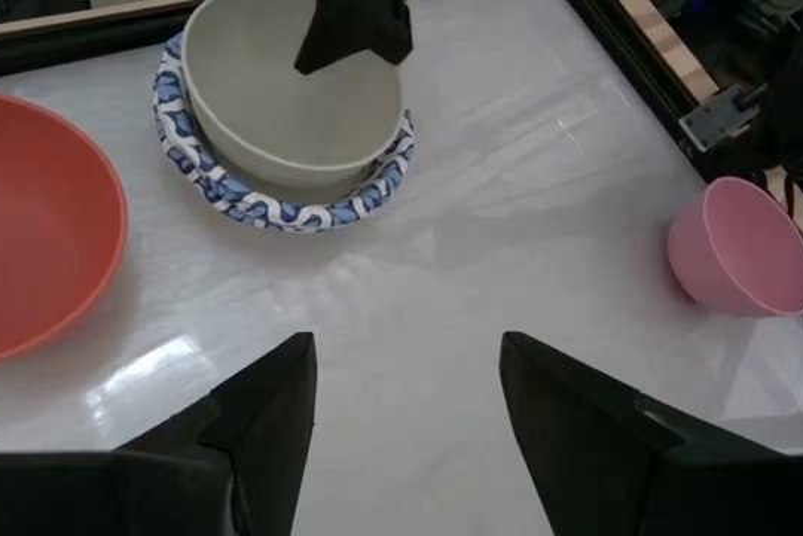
**Question:** Would cropping away the left half of this picture keep the part of the red bowl @ (x=5, y=198) in view?
**Answer:** no

**Question:** To centre the blue-patterned bowl @ (x=268, y=213) in the frame, would a right or left pan of the camera help?
**Answer:** left

